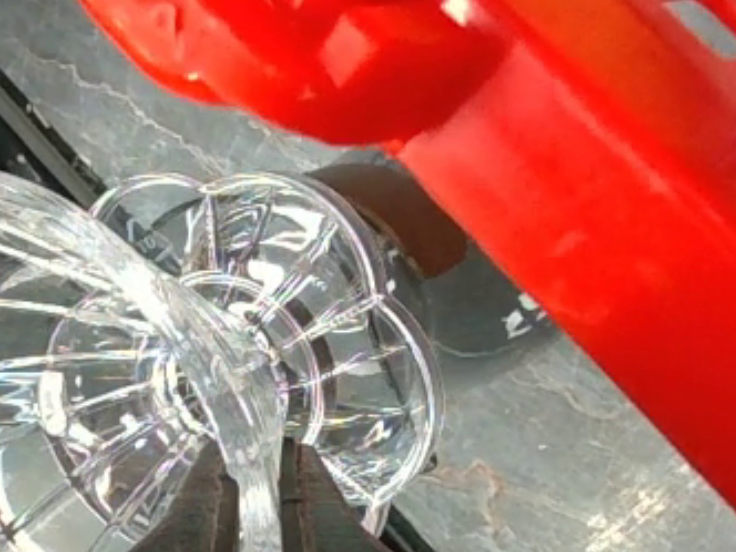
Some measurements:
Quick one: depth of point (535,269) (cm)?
about 6.8 cm
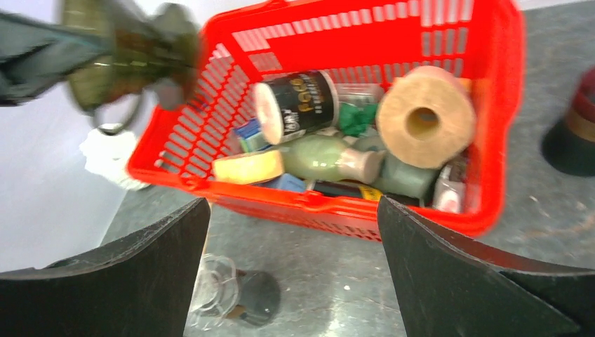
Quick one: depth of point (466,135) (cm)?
about 35.1 cm
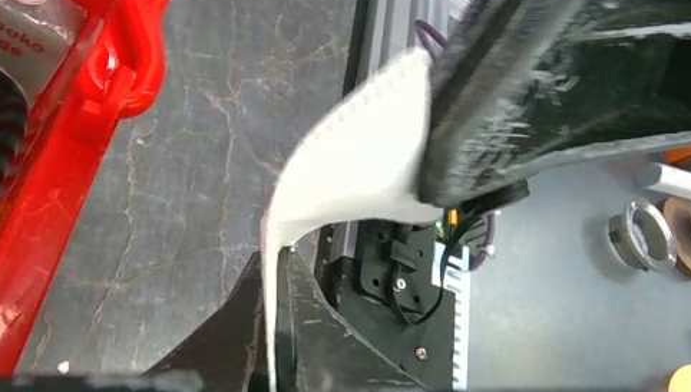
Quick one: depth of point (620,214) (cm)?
about 69.1 cm
